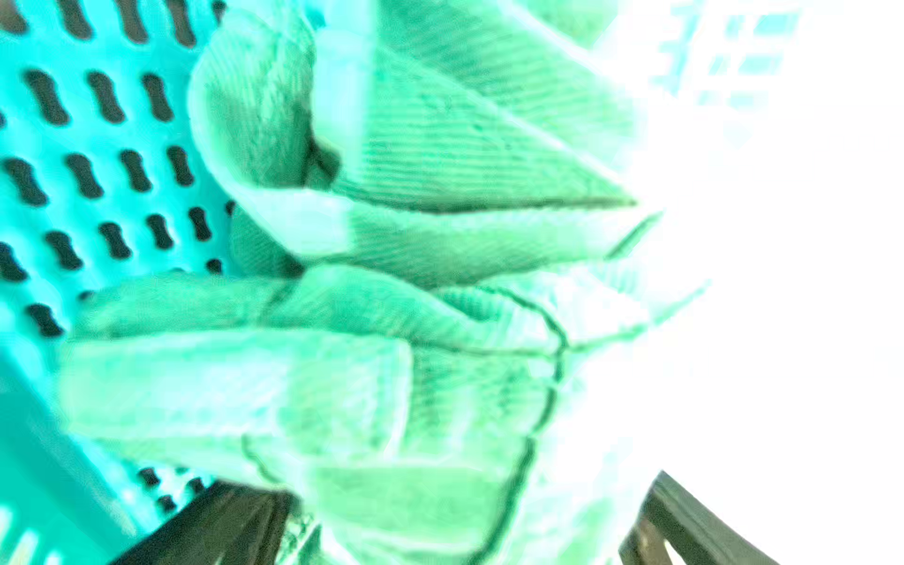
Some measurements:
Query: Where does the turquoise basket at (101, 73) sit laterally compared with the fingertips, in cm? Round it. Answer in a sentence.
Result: I need to move sideways to line up with the turquoise basket at (101, 73), and the move is 8 centimetres to the left.
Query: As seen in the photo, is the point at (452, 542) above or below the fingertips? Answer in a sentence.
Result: In the photo, the point at (452, 542) is below the fingertips.
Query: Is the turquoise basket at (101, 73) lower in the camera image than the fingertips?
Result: No.
